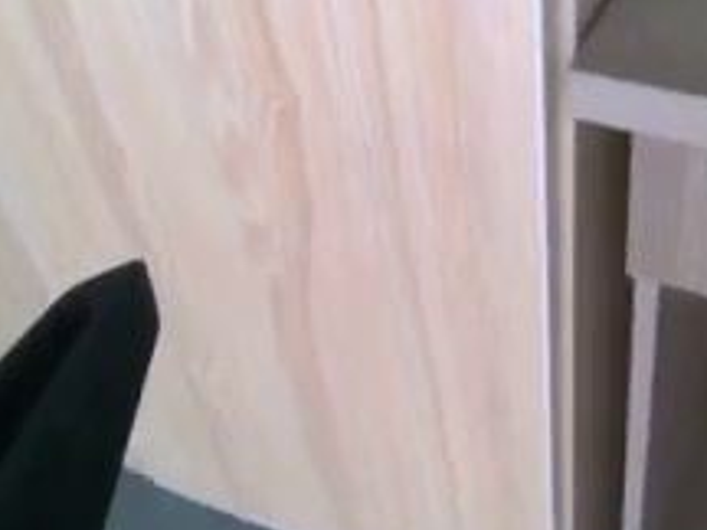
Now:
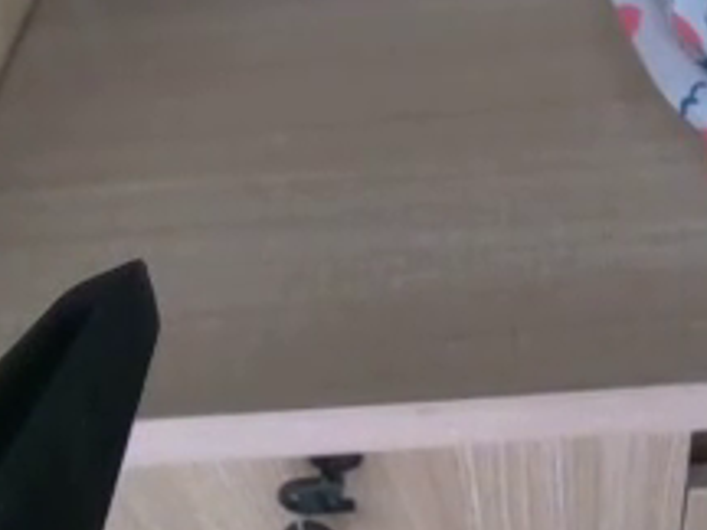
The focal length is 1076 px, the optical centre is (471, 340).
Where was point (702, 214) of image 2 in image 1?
out of view
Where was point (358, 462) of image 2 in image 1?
out of view
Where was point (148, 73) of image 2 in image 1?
out of view
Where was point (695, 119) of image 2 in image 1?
out of view
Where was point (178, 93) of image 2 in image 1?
out of view
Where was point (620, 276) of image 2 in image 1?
out of view
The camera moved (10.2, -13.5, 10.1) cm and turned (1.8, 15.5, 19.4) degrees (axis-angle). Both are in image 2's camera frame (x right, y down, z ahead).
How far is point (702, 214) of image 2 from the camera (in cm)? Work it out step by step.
Same point in image 1: out of view, so can't triangulate
Depth: about 44.2 cm
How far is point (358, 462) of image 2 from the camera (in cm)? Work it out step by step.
Same point in image 1: out of view, so can't triangulate
Depth: about 43.2 cm
